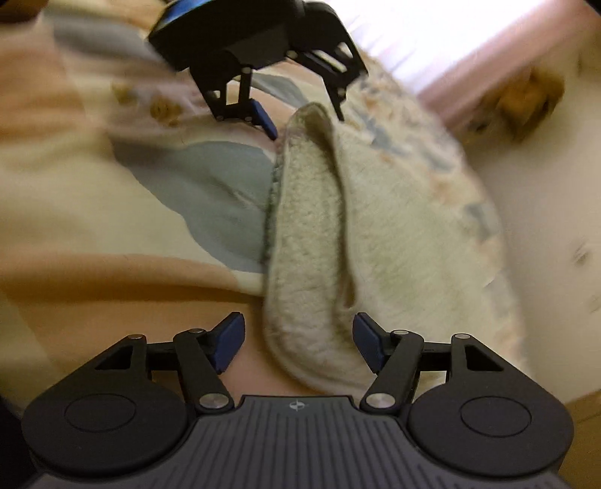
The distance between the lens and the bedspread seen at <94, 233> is 12 centimeters.
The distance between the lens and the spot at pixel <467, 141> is 186 centimeters.
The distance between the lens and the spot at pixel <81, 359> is 9 centimeters.
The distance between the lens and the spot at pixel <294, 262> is 18 centimeters.
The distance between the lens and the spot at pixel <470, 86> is 155 centimeters.
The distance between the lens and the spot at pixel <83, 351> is 10 centimeters.
